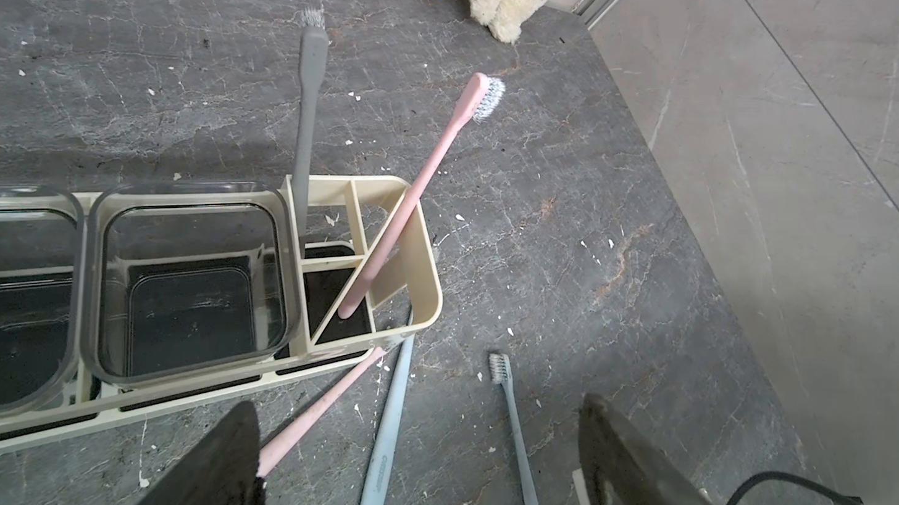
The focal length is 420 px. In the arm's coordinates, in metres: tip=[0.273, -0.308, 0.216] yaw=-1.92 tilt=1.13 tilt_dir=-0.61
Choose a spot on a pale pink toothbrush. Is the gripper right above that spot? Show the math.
Pale pink toothbrush: at (288, 438)
Where the gripper would land: (262, 466)
Offset right in the picture ≈ 0.011 m
Offset up in the picture ≈ 0.014 m
Picture right, in the arm's axes = (cos(yaw), sin(yaw)) = (cos(-1.92), sin(-1.92)) = (-0.342, -0.940)
Picture up, in the arm's axes = (-sin(yaw), cos(yaw)) = (0.940, -0.342)
Move = offset right × picture right + offset up × picture up = 0.011 × (-0.342, -0.940) + 0.014 × (0.940, -0.342) = (0.009, -0.015) m
New position = tip + move = (0.273, -0.308) + (0.009, -0.015) = (0.282, -0.323) m
Length of the move = √(0.009² + (-0.015)²) = 0.017 m
Lined up (within 0.02 m)? 0.017 < 0.02, so yes
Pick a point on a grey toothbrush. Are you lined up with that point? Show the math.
Grey toothbrush: at (498, 361)
Where the gripper would land: (262, 466)
Offset right in the picture ≈ 0.174 m
Offset up in the picture ≈ 0.072 m
Picture right, in the arm's axes = (cos(yaw), sin(yaw)) = (cos(-1.92), sin(-1.92)) = (-0.342, -0.940)
Picture up, in the arm's axes = (-sin(yaw), cos(yaw)) = (0.940, -0.342)
Move = offset right × picture right + offset up × picture up = 0.174 × (-0.342, -0.940) + 0.072 × (0.940, -0.342) = (0.008, -0.188) m
New position = tip + move = (0.273, -0.308) + (0.008, -0.188) = (0.281, -0.496) m
Length of the move = √(0.008² + (-0.188)²) = 0.188 m
Lined up (within 0.02 m)? 0.188 ≥ 0.02, so no
